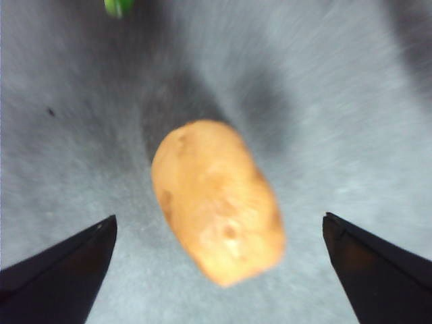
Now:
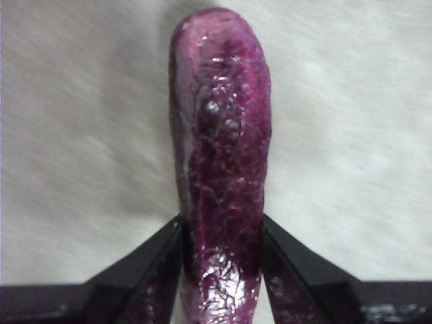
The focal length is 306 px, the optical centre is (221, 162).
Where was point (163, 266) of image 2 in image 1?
on the gripper
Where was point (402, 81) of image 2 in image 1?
out of view
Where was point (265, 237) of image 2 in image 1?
on the gripper
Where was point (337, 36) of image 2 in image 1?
out of view
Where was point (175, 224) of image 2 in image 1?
on the gripper
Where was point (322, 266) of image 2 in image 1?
on the gripper
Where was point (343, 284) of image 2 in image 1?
on the gripper
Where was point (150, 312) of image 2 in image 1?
on the gripper
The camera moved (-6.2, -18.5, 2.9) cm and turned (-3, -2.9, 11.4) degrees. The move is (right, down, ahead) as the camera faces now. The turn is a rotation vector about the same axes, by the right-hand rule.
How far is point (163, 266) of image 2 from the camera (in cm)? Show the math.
Same point in image 1: it moves with the camera, so can't triangulate
Depth by eye ~ 9.7 cm
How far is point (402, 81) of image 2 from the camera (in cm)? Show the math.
Same point in image 1: out of view, so can't triangulate
Depth by eye ~ 16.4 cm
